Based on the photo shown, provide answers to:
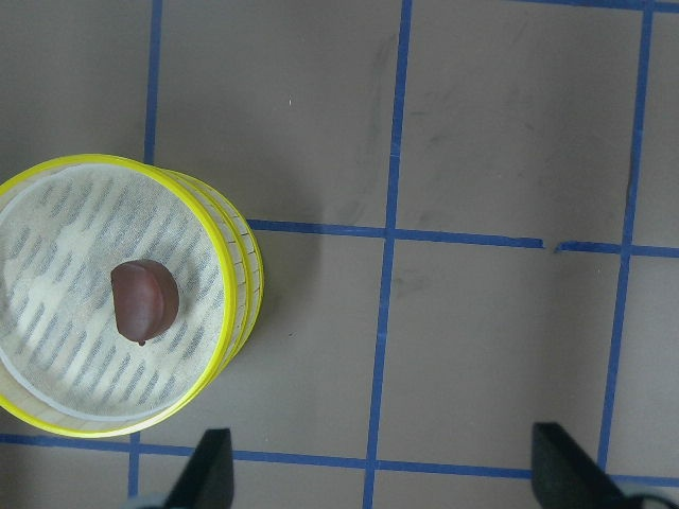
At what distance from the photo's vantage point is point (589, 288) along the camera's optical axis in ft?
1.605

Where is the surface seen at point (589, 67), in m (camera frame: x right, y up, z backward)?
(0.236, 0.179, -0.474)

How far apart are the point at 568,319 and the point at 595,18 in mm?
295

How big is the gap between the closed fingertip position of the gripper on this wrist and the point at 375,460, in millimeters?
378

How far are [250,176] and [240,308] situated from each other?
153mm

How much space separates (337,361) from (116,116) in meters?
0.328

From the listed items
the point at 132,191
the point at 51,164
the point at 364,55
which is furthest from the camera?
the point at 364,55

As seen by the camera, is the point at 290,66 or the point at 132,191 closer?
the point at 132,191

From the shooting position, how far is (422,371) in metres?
0.497

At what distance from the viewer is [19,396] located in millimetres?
399

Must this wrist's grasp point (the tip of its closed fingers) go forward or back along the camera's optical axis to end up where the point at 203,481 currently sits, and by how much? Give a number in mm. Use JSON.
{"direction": "back", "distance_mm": 45}

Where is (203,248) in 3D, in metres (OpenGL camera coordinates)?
(-0.118, 0.002, -0.404)

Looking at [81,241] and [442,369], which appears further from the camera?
[442,369]

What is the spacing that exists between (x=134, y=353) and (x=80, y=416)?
6.8cm

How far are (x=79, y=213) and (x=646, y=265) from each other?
0.528 m

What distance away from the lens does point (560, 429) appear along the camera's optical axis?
13.9cm

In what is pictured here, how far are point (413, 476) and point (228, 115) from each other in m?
0.411

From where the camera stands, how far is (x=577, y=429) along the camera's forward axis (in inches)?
19.67

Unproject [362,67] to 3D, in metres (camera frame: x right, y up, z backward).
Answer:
(0.016, 0.179, -0.476)

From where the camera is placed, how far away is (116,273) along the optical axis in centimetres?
37.7

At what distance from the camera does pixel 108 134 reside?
48.3cm

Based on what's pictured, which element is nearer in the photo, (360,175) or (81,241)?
(81,241)

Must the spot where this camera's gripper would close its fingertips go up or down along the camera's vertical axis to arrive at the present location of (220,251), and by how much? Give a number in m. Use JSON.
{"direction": "up", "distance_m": 0.060}

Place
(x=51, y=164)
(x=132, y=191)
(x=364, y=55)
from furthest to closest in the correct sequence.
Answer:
(x=364, y=55)
(x=132, y=191)
(x=51, y=164)

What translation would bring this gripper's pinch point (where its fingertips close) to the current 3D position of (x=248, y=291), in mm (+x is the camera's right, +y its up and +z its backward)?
(-94, 26, -262)

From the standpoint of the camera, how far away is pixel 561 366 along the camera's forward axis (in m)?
0.495

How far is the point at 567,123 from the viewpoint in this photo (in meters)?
0.478
